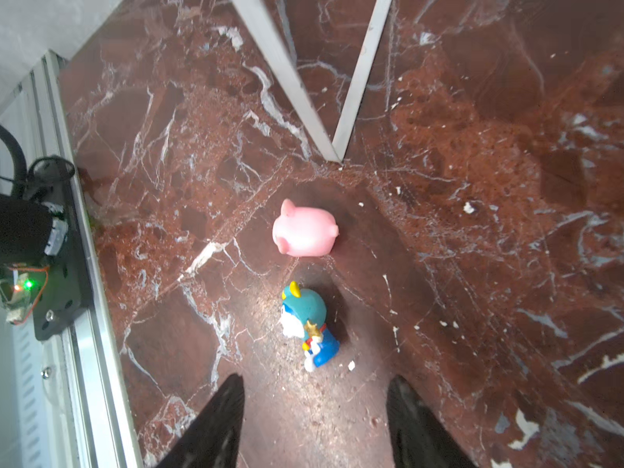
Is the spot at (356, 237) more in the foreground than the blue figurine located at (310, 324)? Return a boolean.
False
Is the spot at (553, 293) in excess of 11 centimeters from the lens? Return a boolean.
True
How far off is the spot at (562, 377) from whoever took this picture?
I'd estimate 12.9 centimeters.
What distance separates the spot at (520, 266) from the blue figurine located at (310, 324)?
Around 12.0 centimeters, point to point.
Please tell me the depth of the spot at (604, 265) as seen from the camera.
Approximately 13.2 centimeters.
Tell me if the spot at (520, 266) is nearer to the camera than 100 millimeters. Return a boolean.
False
